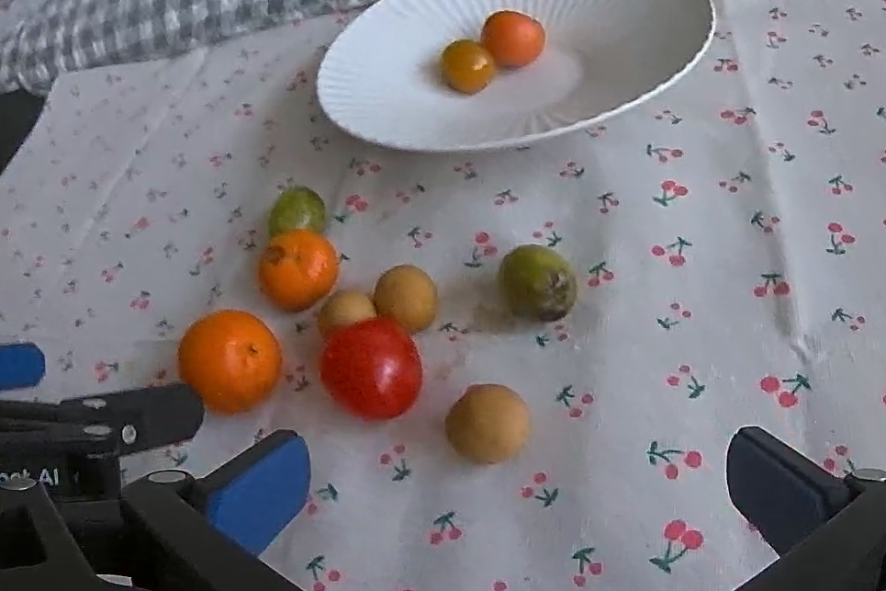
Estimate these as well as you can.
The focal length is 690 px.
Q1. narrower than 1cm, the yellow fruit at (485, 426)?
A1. no

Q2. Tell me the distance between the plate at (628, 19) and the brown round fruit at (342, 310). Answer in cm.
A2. 23.1

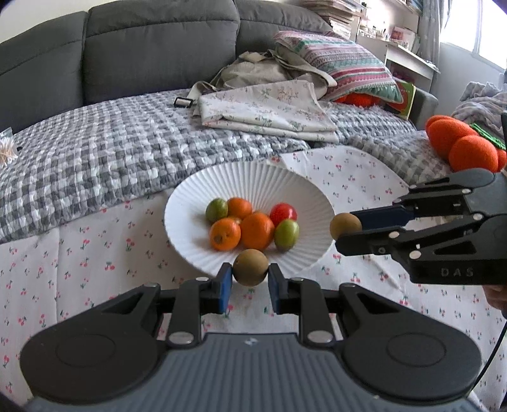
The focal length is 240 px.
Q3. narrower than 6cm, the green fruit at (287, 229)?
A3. yes

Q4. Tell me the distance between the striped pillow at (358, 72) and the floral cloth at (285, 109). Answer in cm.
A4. 29.5

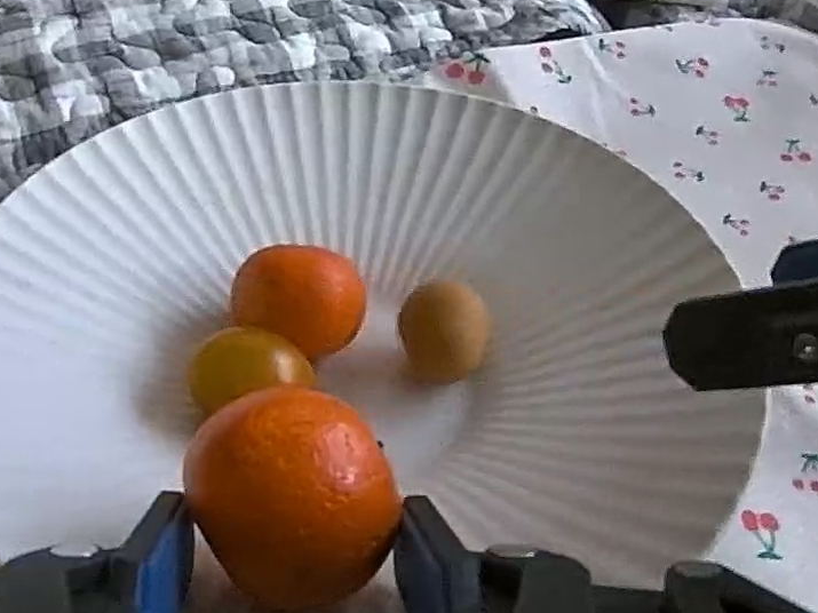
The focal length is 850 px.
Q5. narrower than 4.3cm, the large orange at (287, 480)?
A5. yes

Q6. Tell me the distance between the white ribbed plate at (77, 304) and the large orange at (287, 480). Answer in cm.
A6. 12.1

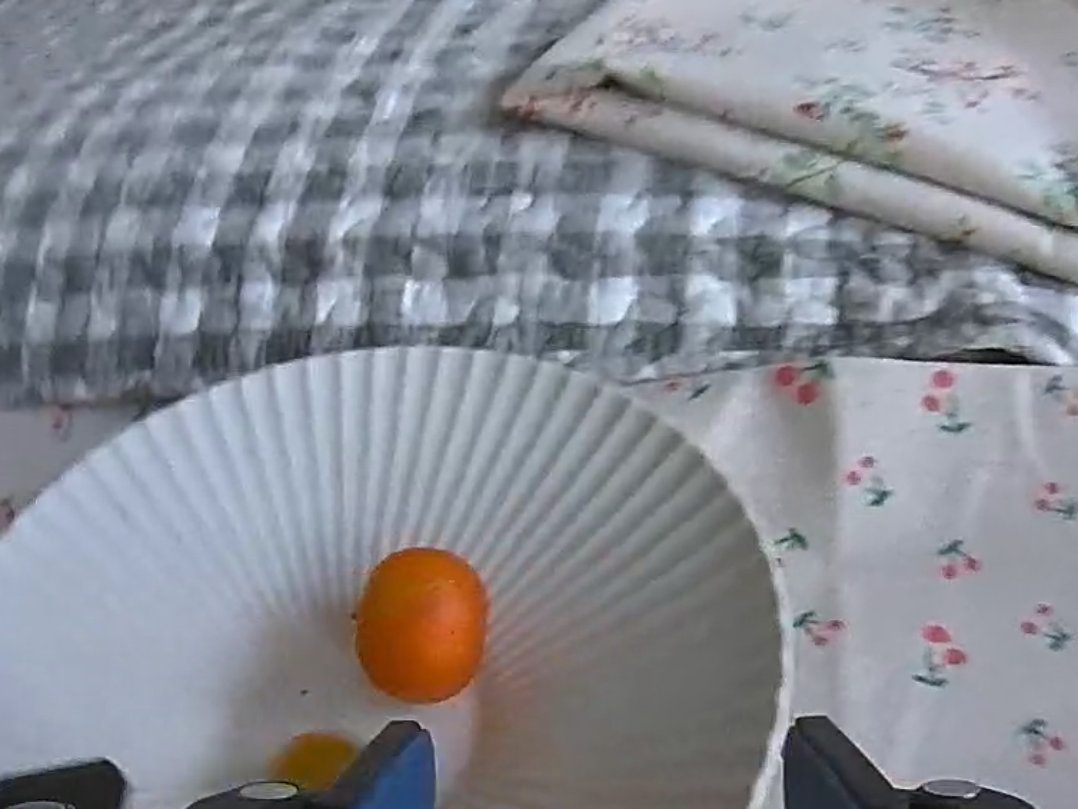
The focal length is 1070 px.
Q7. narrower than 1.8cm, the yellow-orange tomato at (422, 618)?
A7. no

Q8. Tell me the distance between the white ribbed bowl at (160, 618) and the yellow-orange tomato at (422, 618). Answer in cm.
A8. 8.0

